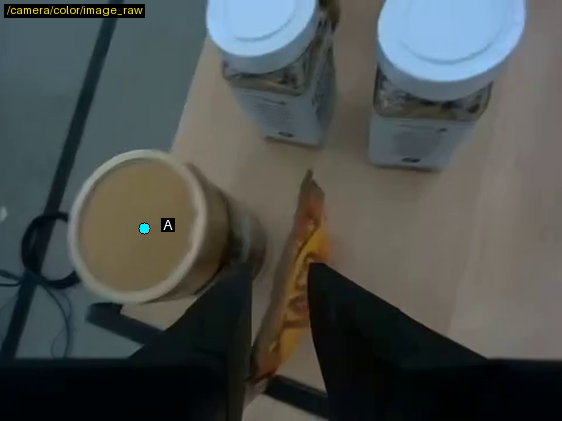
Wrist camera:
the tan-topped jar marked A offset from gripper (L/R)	left: 4.7 centimetres
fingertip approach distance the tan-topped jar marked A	3.2 centimetres
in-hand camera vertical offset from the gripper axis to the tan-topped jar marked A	up: 0.3 centimetres
